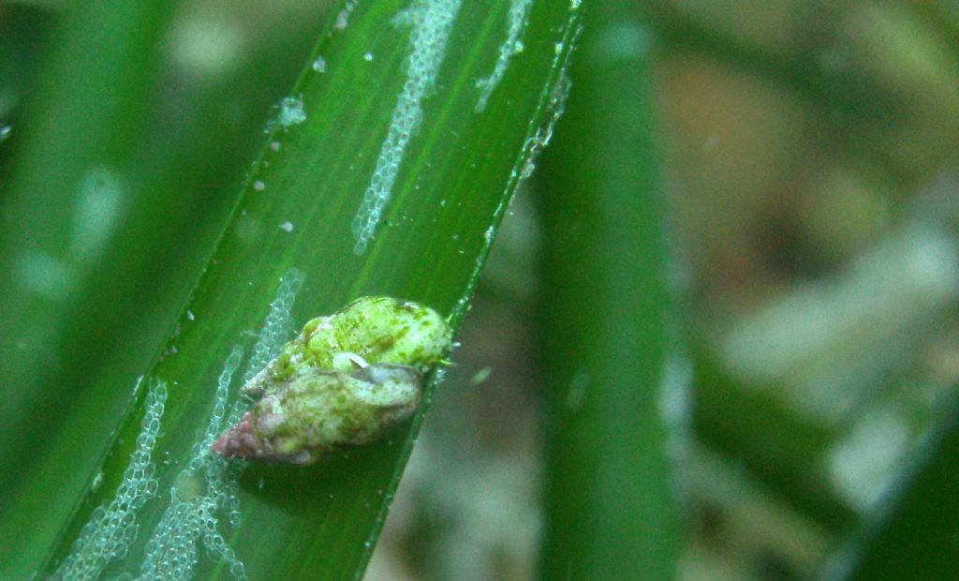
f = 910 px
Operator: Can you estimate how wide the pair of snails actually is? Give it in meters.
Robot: 0.006 m
